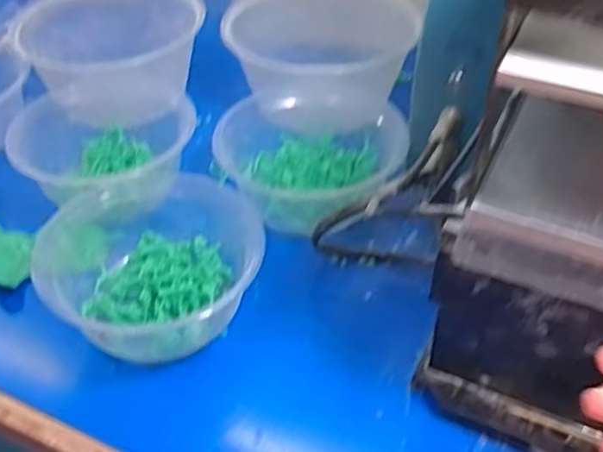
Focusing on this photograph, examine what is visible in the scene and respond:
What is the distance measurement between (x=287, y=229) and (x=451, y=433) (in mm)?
188

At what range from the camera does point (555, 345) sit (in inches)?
13.25

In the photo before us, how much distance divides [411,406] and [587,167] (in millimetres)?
167

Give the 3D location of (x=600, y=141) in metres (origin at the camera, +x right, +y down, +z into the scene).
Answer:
(0.136, -0.039, 0.322)

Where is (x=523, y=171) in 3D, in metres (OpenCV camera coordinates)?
(0.096, -0.024, 0.305)

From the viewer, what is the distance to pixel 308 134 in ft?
1.783

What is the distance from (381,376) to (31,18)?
451mm

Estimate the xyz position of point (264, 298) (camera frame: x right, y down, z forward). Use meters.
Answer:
(-0.025, 0.048, 0.459)

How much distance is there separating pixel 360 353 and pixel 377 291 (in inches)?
2.02

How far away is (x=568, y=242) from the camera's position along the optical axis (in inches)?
10.79

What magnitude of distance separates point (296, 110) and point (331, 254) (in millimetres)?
126

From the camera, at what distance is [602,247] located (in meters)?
0.272

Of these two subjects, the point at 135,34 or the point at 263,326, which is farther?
the point at 135,34

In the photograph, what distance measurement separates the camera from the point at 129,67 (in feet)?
1.846

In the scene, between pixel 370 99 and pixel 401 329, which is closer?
pixel 401 329

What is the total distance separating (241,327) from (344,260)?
0.090 meters

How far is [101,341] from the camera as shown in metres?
0.387

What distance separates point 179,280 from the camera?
1.412 ft

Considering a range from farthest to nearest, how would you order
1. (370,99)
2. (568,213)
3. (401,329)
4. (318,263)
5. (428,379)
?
(370,99)
(318,263)
(401,329)
(428,379)
(568,213)

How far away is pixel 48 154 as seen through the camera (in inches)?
21.11

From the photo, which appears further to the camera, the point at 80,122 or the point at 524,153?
the point at 80,122

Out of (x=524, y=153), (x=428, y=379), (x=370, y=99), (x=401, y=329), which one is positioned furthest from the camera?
(x=370, y=99)

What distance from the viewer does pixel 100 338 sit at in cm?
38.7
